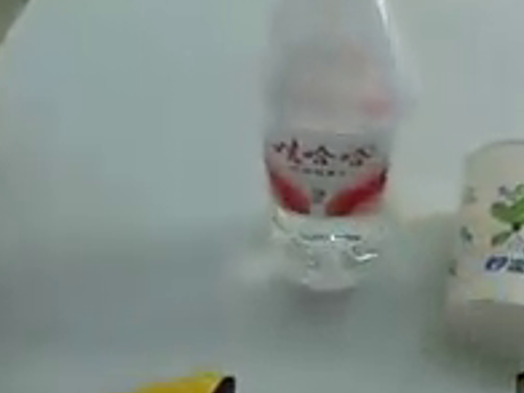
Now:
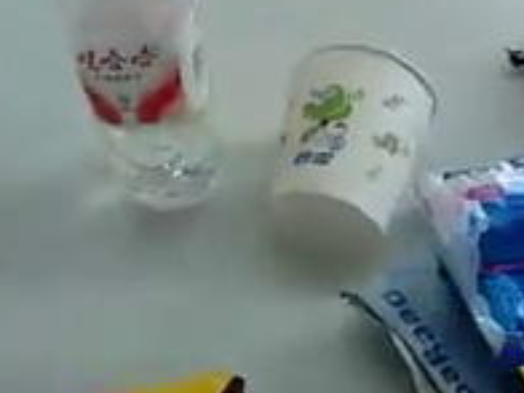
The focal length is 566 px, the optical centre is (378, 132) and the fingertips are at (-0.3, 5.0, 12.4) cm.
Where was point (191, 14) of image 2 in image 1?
[409, 112]
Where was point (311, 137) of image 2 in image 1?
[503, 241]
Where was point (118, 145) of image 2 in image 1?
[285, 223]
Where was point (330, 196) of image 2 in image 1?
[523, 306]
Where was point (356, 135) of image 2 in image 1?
out of view
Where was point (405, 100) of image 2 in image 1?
out of view
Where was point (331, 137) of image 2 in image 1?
out of view
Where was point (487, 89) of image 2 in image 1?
out of view
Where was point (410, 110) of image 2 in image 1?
out of view
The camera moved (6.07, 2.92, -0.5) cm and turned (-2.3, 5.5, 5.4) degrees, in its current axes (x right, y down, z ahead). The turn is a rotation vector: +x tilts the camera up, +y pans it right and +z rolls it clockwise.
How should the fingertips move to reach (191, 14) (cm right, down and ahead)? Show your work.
Match in image 1: (409, 112)
Lens distortion: large, but it mostly cancels out here
Without the rotation = (409, 112) rotated by (2.3, -5.5, -5.4) degrees = (352, 89)
Disparity in x = 352 - 191 = 161 px
Pixels from centre = 352 - 378 = -26 px
Depth = (focal length * move right - pixels from centre * move ahead) / disparity = (566 * 6.07 - (-26) * (-0.5)) / 161 = (3435.62 - 13) / 161 = 3422.62 / 161 = 21.3 cm
Right of the camera ≈ -7.5 cm
Down from the camera ≈ -4.7 cm
From the fingertips = (right, down, depth) - fingertips = (-7.5, -4.7, 21.3) - (-0.3, 5.0, 12.4) = (-7.2, -9.7, 8.9) cm
Is that point where the fingertips would close? no
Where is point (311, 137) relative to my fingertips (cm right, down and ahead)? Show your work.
Match in image 1: (503, 241)
Lens distortion: small
Without the rotation = (503, 241) rotated by (2.3, -5.5, -5.4) degrees = (455, 207)
Disparity in x = 455 - 311 = 144 px
Pixels from centre = 455 - 378 = 77 px
Depth = (focal length * move right - pixels from centre * move ahead) / disparity = (566 * 6.07 - 77 * (-0.5)) / 144 = (3435.62 - (-38.5)) / 144 = 3474.12 / 144 = 24.1 cm
Right of the camera = (x - centre x) * depth / focal length = (311 - 378) * 24.1 / 566 = -2.9 cm
Down from the camera = (y - centre y) * depth / focal length = (137 - 132) * 24.1 / 566 = 0.2 cm
From the fingertips = (right, down, depth) - fingertips = (-2.9, 0.2, 24.1) - (-0.3, 5.0, 12.4) = (-2.6, -4.8, 11.7) cm
Is that point where the fingertips would close? no
